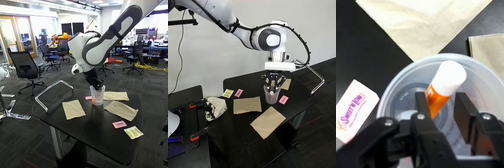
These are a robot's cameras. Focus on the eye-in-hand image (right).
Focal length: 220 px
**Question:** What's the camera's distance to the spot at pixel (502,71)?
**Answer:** Maybe 26.9 cm.

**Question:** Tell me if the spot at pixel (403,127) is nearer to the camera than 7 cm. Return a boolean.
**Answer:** false

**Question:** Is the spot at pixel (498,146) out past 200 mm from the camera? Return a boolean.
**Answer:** false

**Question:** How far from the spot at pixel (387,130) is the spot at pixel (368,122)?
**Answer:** roughly 13.5 cm

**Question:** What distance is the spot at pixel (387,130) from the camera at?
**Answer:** Maybe 11.2 cm.

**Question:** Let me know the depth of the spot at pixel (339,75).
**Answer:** It's roughly 23.6 cm from the lens.

